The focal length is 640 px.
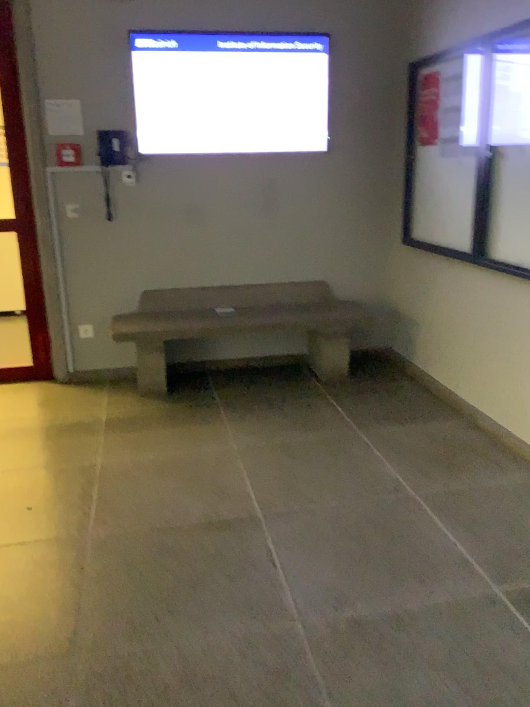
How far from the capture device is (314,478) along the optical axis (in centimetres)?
302

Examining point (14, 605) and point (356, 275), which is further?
point (356, 275)

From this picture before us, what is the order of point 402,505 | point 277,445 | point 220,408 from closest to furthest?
point 402,505 → point 277,445 → point 220,408

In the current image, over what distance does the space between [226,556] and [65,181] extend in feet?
8.92

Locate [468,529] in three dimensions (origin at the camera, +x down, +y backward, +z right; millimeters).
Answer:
(694, -2556, 802)

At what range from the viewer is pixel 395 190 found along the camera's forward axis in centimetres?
446

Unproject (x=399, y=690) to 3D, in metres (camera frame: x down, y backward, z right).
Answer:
(0.93, -1.81, 0.37)

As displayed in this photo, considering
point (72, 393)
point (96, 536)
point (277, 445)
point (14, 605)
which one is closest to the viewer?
point (14, 605)

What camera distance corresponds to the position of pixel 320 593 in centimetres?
222

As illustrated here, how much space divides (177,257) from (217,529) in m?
2.24

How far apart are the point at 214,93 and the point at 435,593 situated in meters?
3.18

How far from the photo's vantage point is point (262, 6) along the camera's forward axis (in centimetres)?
400

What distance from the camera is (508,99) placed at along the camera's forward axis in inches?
119

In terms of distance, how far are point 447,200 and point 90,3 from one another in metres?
2.44

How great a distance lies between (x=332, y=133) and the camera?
4.29 meters

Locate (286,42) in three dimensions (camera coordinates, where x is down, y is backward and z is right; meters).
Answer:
(-1.98, -4.04, 0.14)

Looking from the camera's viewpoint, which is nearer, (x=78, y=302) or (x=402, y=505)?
(x=402, y=505)

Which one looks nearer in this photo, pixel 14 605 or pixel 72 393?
pixel 14 605

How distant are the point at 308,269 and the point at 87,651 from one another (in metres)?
3.09

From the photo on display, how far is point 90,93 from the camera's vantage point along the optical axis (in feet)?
13.0

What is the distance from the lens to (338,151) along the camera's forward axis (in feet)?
14.3

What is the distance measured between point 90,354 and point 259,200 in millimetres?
1569

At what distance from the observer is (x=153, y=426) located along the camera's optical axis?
12.0 ft
